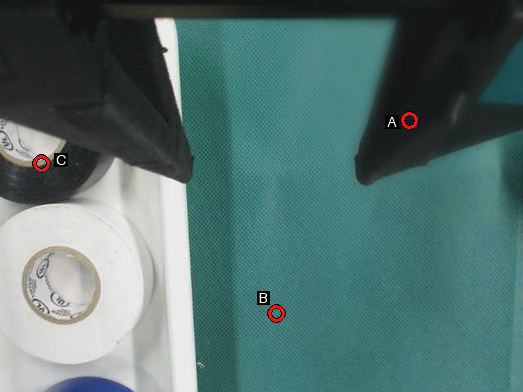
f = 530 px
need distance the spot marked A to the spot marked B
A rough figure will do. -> Around 7in.
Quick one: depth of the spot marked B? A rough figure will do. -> Around 10in.
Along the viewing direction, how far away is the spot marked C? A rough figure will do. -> Around 9in.
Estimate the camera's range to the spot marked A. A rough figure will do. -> Around 4in.
